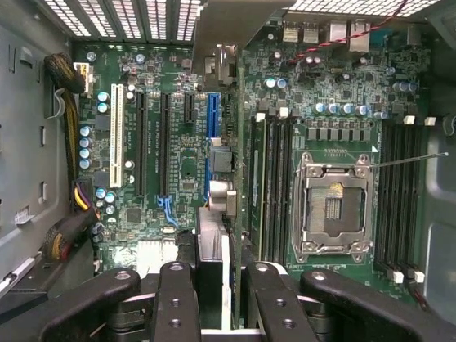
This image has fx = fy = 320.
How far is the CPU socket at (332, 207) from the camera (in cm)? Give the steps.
True span ~ 8.3 cm
Edges: (332, 253), (333, 163)
Span in the image = sqrt((333 - 332)**2 + (253 - 163)**2) = 90 px
Distance = focal length * true span / span in the image = 320 * 8.3 / 90 = 29.5 cm
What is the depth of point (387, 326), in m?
0.083
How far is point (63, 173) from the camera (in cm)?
26.1
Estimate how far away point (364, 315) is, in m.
0.088
